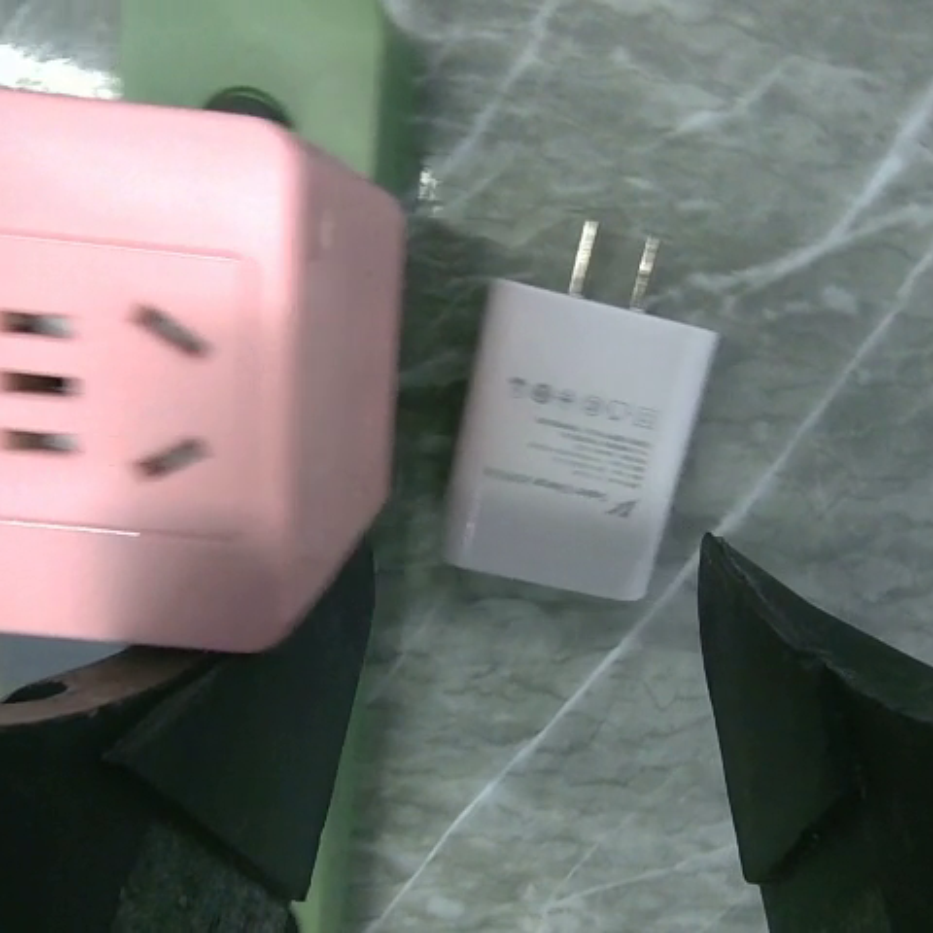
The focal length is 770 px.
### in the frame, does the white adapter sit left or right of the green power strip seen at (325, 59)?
right

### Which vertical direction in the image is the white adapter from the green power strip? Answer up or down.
down

